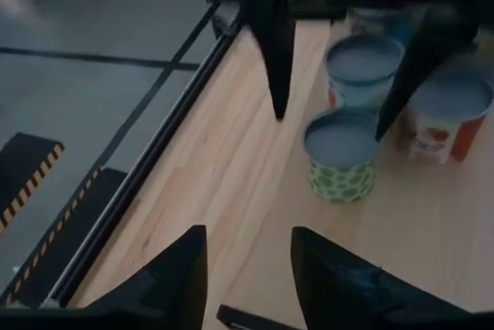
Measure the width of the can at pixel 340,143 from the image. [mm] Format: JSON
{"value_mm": 52}
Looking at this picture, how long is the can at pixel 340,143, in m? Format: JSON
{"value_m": 0.08}
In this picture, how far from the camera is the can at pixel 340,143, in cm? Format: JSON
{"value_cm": 29}
